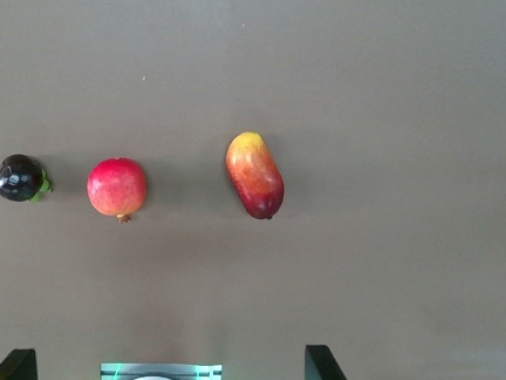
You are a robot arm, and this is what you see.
From the camera's viewpoint, would 'go right of the red fruit seen at <117, 183>' be a good hint for finding the red-yellow fruit seen at <250, 163>?
Options: no | yes
yes
A crop window is centered on the red fruit seen at <117, 183>. To re-center it on the red-yellow fruit seen at <250, 163>, which way should it slide, left or right?
Options: right | left
right
